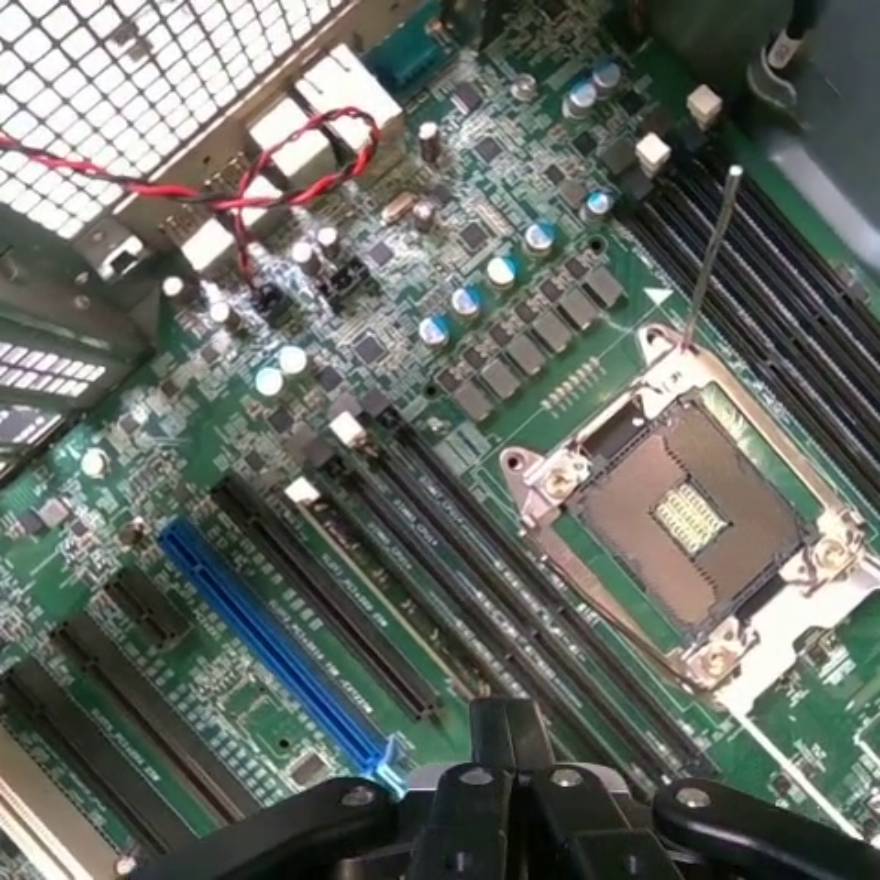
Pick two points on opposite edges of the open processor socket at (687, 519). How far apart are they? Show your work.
True size ≈ 8.7 cm
Endpoints: (595, 416), (796, 640)
Size in the image = sqrt((796 - 595)^2 + (640 - 416)^2) = 301 px
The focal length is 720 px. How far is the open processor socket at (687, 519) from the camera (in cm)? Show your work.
Depth = focal length * true size / size in the image = 720 * 8.7 / 301 = 20.8 cm
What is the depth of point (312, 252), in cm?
20.5
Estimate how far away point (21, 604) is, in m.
0.213
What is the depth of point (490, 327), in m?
0.217
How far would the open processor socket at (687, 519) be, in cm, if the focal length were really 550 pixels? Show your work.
Depth = focal length * true size / size in the image = 550 * 8.7 / 301 = 15.9 cm
